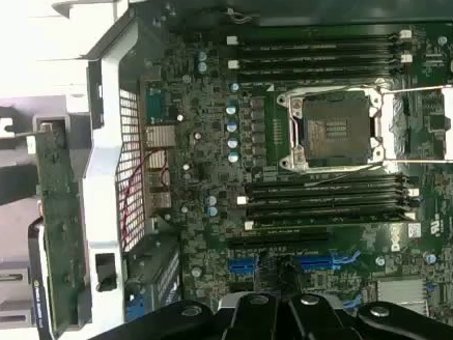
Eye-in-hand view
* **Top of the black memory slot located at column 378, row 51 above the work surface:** 19 mm
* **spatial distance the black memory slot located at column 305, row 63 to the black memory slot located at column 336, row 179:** 105 mm
